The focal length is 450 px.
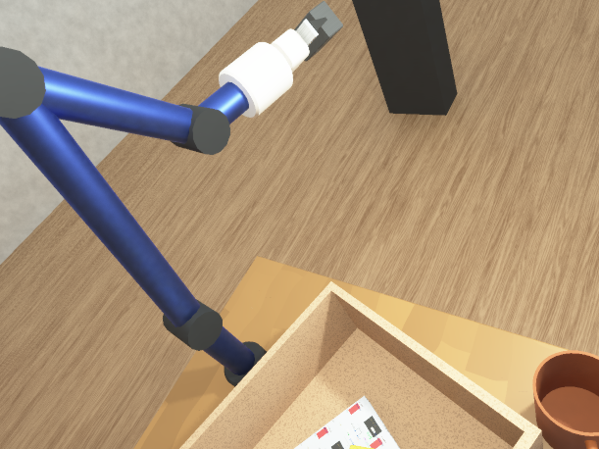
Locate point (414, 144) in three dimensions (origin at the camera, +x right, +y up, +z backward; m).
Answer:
(0.458, 0.319, -1.804)

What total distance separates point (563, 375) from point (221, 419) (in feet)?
1.36

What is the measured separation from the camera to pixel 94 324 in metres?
1.92

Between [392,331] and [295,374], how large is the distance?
0.18m

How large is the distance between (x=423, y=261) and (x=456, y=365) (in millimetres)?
869

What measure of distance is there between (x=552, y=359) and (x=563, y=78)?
1.57 meters

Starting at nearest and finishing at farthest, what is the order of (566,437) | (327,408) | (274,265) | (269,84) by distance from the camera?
(566,437)
(269,84)
(327,408)
(274,265)

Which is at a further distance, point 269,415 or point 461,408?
point 269,415

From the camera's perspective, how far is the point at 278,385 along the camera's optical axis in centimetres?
63.7

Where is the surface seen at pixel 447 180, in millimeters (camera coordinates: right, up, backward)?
(531, 157, -1624)

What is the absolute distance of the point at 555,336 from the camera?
116.9 centimetres

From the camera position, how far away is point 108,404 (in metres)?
1.63

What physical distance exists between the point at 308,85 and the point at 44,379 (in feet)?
5.95

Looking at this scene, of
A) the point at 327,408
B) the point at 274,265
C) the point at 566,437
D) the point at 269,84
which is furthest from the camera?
the point at 274,265

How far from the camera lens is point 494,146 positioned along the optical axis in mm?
1632

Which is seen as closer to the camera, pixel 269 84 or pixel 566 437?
pixel 566 437

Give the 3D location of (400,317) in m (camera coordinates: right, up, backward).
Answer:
(0.154, -0.141, -0.693)

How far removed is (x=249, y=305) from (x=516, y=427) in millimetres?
489

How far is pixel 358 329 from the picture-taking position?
70.5 centimetres

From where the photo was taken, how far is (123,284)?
78.81 inches

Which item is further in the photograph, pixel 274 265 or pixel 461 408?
pixel 274 265

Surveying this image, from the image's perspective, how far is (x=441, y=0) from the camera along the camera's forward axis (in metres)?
2.38

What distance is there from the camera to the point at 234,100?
0.56m
